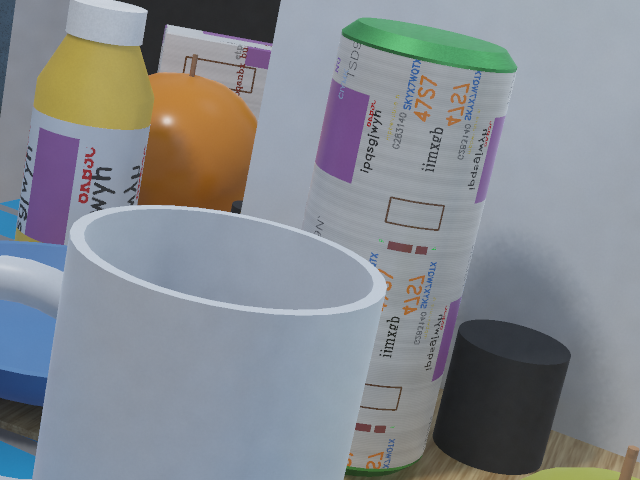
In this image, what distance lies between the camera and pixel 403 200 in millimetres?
361

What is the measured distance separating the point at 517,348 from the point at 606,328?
0.152 ft

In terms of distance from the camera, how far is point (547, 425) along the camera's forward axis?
414 millimetres

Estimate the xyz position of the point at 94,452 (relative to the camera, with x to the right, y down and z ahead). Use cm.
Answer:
(-4.6, 4.4, 26.0)

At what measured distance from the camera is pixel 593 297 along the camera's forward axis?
44.2 cm

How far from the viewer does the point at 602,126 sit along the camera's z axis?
0.43m

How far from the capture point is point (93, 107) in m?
0.48

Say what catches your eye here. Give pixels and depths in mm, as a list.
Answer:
- can (407, 205): 361 mm

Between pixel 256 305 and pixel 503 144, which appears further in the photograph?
pixel 503 144

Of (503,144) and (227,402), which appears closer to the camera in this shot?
(227,402)

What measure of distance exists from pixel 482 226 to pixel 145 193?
173 mm

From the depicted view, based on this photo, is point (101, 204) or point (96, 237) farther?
point (101, 204)

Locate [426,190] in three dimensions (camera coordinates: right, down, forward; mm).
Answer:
(30, -14, 360)

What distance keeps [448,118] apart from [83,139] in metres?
0.18

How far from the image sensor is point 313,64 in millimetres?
476

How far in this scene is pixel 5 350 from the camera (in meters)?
0.42

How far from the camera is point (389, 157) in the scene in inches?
14.09

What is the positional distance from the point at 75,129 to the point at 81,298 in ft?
0.77
